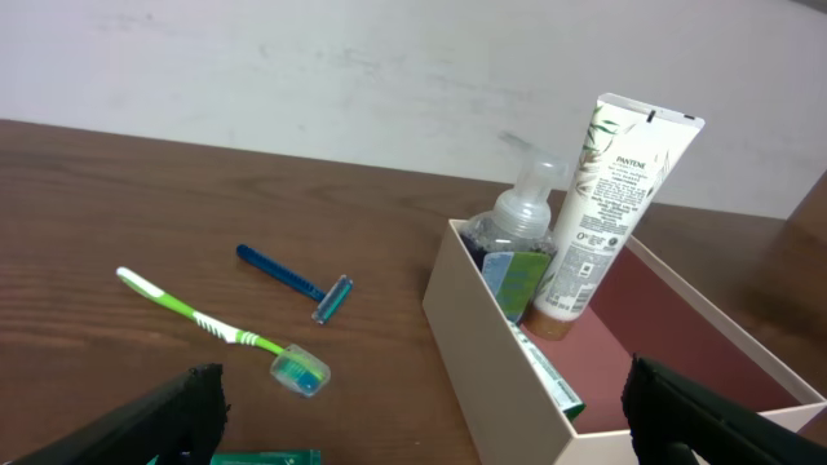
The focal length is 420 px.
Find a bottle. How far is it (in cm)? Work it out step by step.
Pixel: (507, 234)
Edges: (480, 214), (556, 247)
Apparent size = √((556 − 480)² + (247 − 214)²) = 83 px
Real size ≈ 6.6 cm
Depth = focal length × real size ÷ apparent size = 420 × 6.6 ÷ 83 = 33.4 cm
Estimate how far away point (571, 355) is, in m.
0.369
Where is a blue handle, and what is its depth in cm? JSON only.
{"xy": [248, 253], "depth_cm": 37.5}
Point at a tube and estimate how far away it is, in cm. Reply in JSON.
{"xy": [641, 134], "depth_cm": 30.0}
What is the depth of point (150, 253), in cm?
36.1
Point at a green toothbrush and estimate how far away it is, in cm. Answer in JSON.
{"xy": [300, 370], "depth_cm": 28.1}
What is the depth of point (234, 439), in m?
0.243
